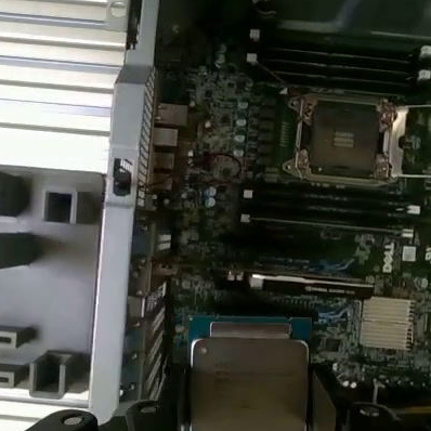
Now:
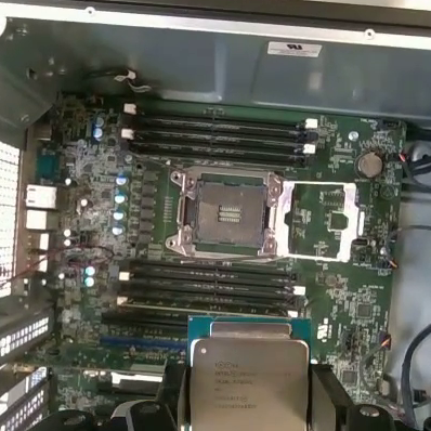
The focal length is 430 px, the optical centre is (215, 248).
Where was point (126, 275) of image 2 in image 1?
[250, 193]
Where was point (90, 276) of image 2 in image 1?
[211, 197]
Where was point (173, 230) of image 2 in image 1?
[290, 154]
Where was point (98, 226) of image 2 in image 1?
[217, 150]
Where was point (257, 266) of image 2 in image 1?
[369, 190]
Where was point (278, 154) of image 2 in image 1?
[391, 82]
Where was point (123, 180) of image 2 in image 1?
[245, 104]
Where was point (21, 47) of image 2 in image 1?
out of view
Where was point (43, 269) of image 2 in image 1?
[169, 187]
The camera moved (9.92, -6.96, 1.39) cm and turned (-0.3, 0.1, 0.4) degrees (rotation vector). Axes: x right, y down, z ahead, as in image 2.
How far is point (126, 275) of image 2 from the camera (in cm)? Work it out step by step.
Match in image 1: (250, 193)
Lens distortion: small
Corrected for the turn = (250, 193) rotated by (0.3, -0.1, -0.4) degrees = (249, 190)
Disparity in x = 249 − 126 = 123 px
Pixels from centre = 249 − 215 = 34 px
Depth = (focal length × move right − pixels from centre × move ahead) ÷ disparity = (430 × 9.92 − 34 × 1.39) ÷ 123 = (4265.6 − 47.26) ÷ 123 = 4218.34 ÷ 123 = 34.3 cm
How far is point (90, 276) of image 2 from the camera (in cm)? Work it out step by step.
Match in image 1: (211, 197)
Lens distortion: small
Corrected for the turn = (211, 197) rotated by (0.3, -0.1, -0.4) degrees = (210, 195)
Disparity in x = 210 − 90 = 120 px
Pixels from centre = 210 − 215 = -5 px
Depth = (focal length × move right − pixels from centre × move ahead) ÷ disparity = (430 × 9.92 − (-5) × 1.39) ÷ 120 = (4265.6 − (-6.95)) ÷ 120 = 4272.55 ÷ 120 = 35.6 cm
